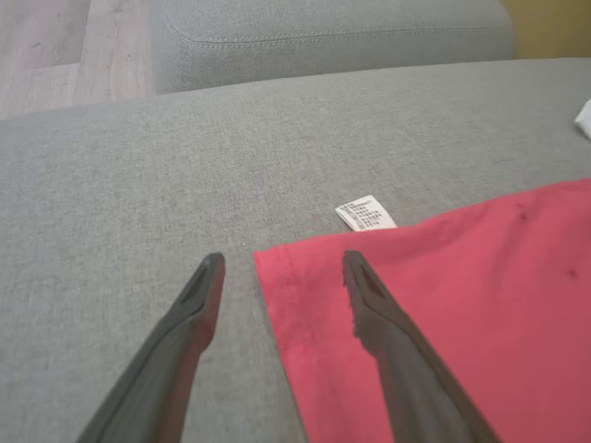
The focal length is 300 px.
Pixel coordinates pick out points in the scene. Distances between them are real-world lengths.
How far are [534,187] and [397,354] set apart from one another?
7.58 inches

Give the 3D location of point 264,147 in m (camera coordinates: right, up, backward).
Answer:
(-0.022, 0.051, -0.209)

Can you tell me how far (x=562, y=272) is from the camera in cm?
16.3

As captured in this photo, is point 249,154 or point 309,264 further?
point 249,154

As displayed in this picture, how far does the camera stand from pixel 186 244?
16.1 cm

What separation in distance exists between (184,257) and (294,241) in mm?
59

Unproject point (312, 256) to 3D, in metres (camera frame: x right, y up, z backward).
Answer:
(0.009, -0.018, -0.155)

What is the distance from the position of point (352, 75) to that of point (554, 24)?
0.458 m

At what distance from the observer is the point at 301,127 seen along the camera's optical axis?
224mm

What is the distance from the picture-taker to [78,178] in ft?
0.610

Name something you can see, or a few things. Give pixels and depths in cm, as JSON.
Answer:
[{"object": "red cloth", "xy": [503, 307], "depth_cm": 15.0}]

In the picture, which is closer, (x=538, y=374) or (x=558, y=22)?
(x=538, y=374)

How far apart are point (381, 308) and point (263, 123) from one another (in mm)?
180

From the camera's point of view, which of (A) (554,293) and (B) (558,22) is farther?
(B) (558,22)

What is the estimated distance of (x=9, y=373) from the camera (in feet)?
0.396

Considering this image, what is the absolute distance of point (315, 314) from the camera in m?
0.142

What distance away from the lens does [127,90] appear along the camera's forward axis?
81.2 centimetres

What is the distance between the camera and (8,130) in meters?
0.216
